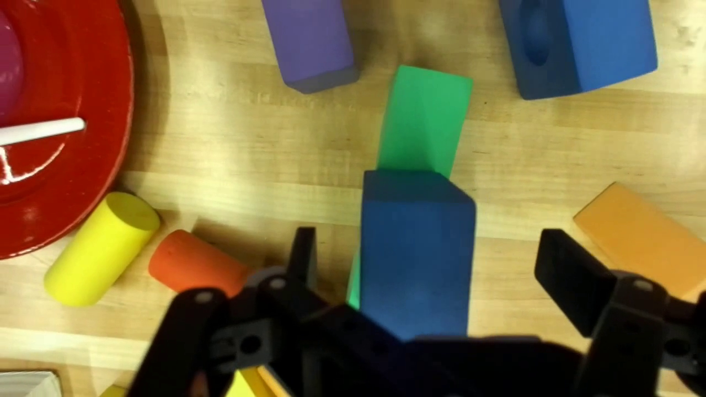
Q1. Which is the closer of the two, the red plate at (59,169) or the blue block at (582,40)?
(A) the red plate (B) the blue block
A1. B

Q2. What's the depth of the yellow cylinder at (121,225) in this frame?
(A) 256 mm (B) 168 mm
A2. A

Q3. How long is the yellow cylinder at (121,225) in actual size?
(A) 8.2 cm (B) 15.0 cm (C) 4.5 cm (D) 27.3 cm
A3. A

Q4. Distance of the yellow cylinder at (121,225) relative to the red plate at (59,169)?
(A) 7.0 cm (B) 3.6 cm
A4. A

